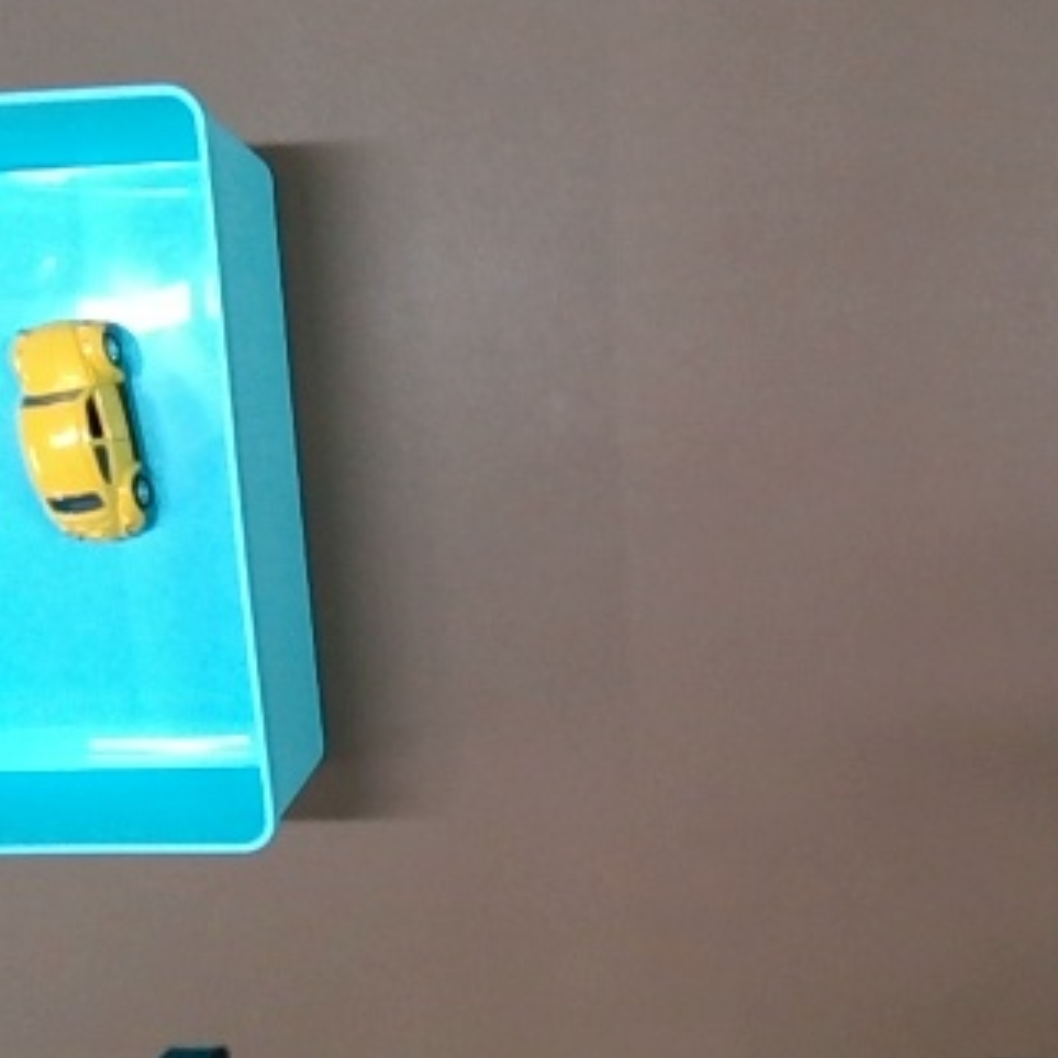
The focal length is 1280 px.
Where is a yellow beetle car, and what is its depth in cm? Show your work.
Pixel: (84, 463)
Endpoints: (58, 325), (101, 538)
Apparent size = sqrt((101 - 58)**2 + (538 - 325)**2) = 217 px
True size ~ 10.1 cm
Distance from the camera = focal length * true size / apparent size = 1280 * 10.1 / 217 = 59.6 cm
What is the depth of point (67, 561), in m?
0.65
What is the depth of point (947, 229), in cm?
59.7
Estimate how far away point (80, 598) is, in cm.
65.1
